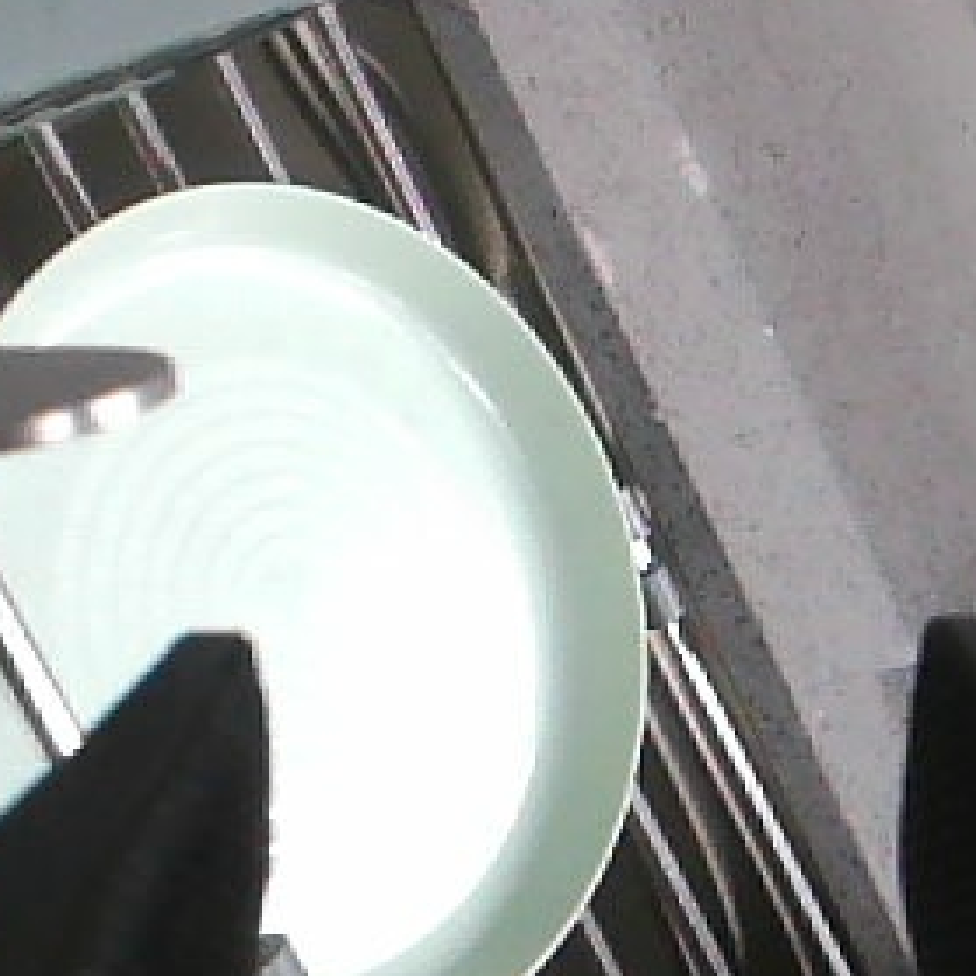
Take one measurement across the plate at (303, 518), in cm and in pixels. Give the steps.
Real span ≈ 18.1 cm
Endpoints: (80, 236), (592, 884)
Span in pixels = √((592 - 80)² + (884 - 236)²) = 826 px
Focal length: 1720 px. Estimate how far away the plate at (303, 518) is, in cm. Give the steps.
Distance from the camera = focal length · real span / span in pixels = 1720 · 18.1 / 826 = 37.7 cm
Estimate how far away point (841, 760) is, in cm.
46.8
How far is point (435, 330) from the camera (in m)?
0.405
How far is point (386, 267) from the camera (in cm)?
39.5
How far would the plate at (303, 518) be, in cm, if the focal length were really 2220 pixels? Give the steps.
Distance from the camera = focal length · real span / span in pixels = 2220 · 18.1 / 826 = 48.6 cm
